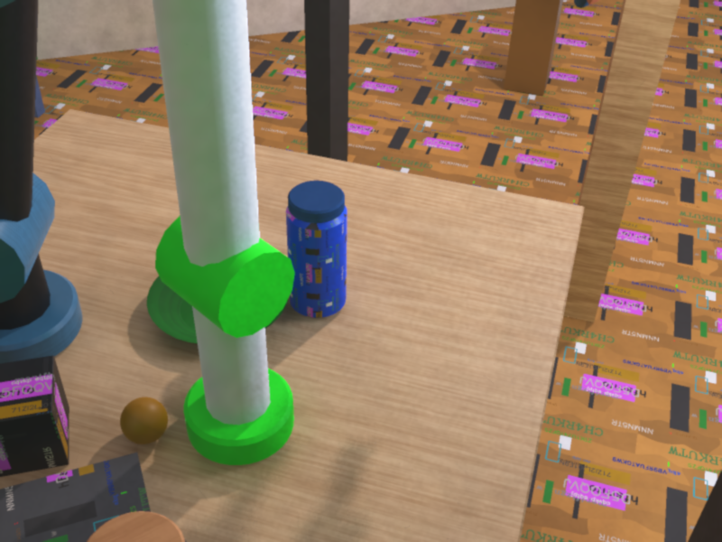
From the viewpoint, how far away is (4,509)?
2.357 feet

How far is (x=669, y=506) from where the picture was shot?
5.579ft

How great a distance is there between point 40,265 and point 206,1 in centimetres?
43.6

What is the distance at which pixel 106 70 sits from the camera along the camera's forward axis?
3052 millimetres

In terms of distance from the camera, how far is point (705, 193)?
2.54 metres

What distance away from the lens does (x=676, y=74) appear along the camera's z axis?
3124 millimetres

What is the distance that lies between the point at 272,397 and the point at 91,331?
23.6 centimetres

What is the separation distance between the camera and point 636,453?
1.80 m

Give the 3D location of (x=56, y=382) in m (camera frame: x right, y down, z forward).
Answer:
(-0.273, 0.100, 0.770)

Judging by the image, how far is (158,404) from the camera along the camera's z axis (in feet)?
2.57

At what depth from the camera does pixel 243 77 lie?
1.868ft

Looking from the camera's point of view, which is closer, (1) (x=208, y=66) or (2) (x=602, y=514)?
(1) (x=208, y=66)

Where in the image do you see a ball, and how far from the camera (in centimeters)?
(143, 420), 76.6 centimeters

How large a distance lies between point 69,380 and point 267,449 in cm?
22.6

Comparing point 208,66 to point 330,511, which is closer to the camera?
point 208,66

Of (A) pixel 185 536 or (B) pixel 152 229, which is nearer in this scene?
(A) pixel 185 536

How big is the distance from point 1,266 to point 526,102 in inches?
94.74

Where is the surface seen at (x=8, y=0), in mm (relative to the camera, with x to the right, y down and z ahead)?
(-255, -196, 622)
